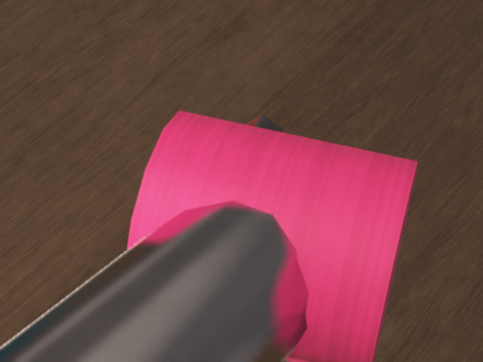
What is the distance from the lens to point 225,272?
40.5 centimetres

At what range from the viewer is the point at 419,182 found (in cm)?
206.0

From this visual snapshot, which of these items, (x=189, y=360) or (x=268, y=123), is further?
(x=268, y=123)

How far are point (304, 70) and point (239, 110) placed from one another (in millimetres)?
190

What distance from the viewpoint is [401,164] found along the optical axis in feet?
1.511

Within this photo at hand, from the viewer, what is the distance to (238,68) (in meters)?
2.268

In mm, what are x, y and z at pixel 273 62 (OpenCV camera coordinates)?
(73, -269, 2278)

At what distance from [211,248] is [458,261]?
5.226 feet

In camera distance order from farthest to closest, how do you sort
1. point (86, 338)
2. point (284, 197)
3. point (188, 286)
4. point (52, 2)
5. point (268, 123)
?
point (52, 2)
point (268, 123)
point (284, 197)
point (188, 286)
point (86, 338)

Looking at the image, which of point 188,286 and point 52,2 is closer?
point 188,286

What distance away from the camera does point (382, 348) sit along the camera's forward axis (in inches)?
71.83

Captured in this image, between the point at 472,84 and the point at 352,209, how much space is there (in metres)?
1.867

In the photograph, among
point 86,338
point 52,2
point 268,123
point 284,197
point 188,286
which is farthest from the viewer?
point 52,2

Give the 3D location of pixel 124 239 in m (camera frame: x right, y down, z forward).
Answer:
(-0.232, 0.116, 1.980)

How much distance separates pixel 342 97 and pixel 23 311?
0.832 metres

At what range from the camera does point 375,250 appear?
42.9cm

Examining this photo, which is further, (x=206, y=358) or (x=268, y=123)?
(x=268, y=123)

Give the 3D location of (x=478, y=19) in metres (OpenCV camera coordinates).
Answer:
(0.560, -0.380, 2.359)

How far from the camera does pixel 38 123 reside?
2171 mm

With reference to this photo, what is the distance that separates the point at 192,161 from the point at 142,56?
73.78 inches

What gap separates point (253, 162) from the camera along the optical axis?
0.452m

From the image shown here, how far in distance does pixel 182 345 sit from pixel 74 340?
41 millimetres

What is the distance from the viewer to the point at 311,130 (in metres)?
2.150
